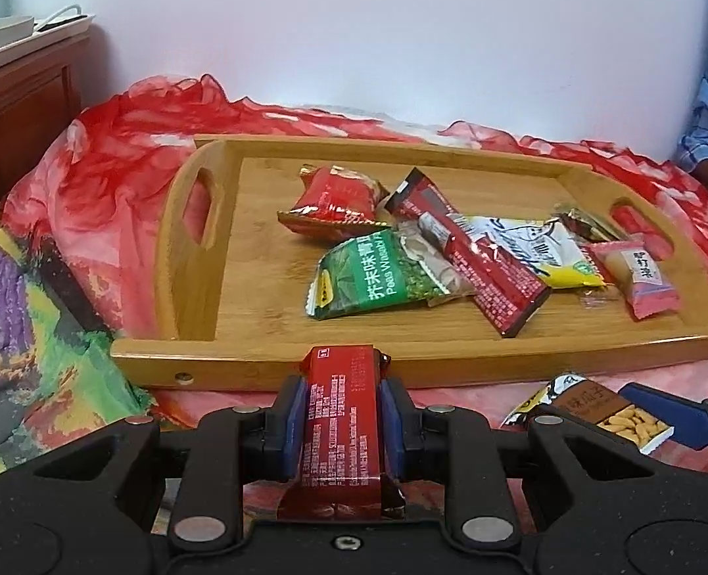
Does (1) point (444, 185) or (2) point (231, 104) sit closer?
(1) point (444, 185)

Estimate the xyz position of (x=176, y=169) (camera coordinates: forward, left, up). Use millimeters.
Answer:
(386, 150, 99)

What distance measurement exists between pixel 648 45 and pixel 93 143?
793 millimetres

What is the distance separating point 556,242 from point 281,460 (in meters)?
0.26

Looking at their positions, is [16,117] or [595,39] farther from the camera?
[595,39]

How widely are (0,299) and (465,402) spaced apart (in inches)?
10.83

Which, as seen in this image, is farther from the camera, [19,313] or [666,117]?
[666,117]

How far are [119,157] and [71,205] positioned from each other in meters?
0.10

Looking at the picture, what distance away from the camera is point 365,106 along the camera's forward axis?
0.66 meters

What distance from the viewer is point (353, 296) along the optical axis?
0.25 metres

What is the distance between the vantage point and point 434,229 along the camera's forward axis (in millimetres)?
298

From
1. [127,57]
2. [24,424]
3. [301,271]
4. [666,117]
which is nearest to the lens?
[24,424]

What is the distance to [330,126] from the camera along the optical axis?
1.686 feet

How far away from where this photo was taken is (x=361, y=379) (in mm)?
129

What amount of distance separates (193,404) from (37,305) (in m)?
0.12

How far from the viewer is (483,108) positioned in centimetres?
67.0

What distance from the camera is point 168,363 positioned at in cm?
19.4

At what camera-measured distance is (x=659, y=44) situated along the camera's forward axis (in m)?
0.60

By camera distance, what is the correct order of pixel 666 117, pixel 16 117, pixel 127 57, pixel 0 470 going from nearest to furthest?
1. pixel 0 470
2. pixel 16 117
3. pixel 127 57
4. pixel 666 117

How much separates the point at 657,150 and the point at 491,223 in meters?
0.62

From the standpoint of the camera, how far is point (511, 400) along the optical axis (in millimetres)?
231

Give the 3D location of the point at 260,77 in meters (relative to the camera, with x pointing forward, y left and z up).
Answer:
(0.626, 0.129, 0.289)

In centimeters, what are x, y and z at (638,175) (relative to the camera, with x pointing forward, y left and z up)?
(58.6, -39.6, 15.2)
